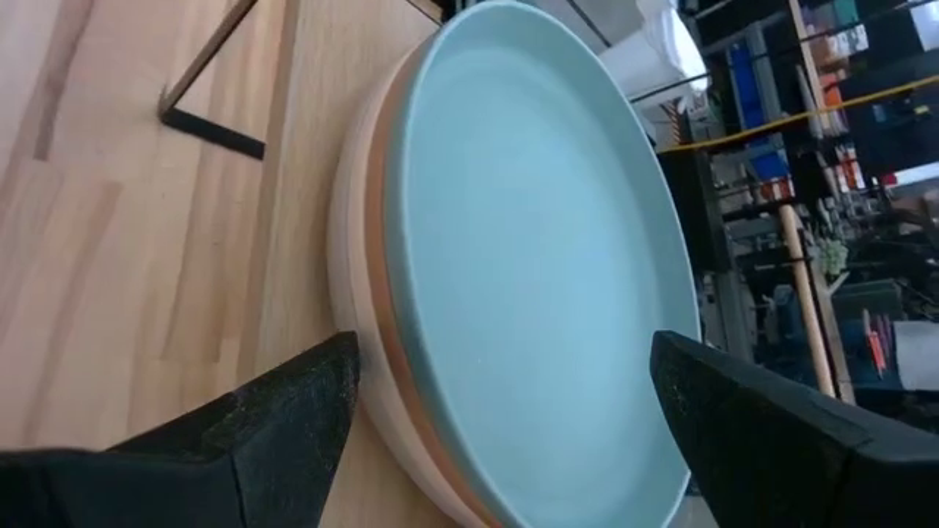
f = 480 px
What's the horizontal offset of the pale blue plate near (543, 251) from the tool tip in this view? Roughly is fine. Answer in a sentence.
Seen from the wrist camera, the pale blue plate near (543, 251) is offset from the fingertips by 20 mm to the right.
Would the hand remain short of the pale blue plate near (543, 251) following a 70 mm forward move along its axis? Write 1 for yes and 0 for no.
1
